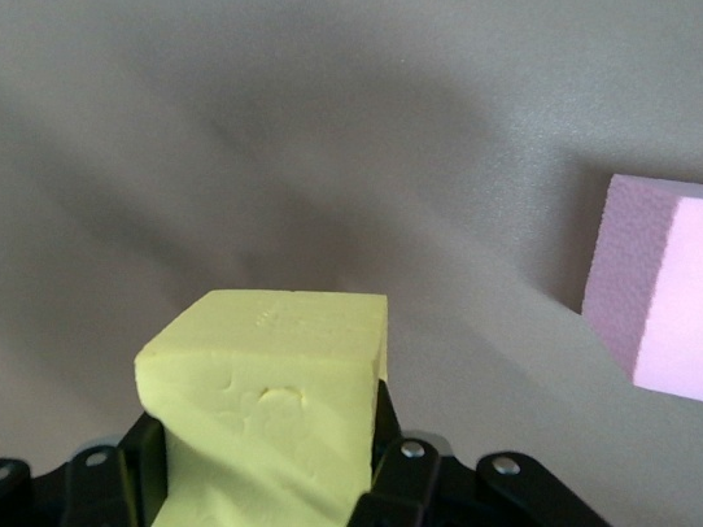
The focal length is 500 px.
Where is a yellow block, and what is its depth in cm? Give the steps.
Pixel: (257, 380)
Edge pixels: (145, 408), (374, 408)
Size in pixels = 374 - 145 = 229 px
Physical size ≈ 5.7 cm
Depth = focal length × physical size / size in pixels = 500 × 5.7 / 229 = 12.4 cm
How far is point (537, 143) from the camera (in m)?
0.196
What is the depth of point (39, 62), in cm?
24.1
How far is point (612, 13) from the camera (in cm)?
18.2
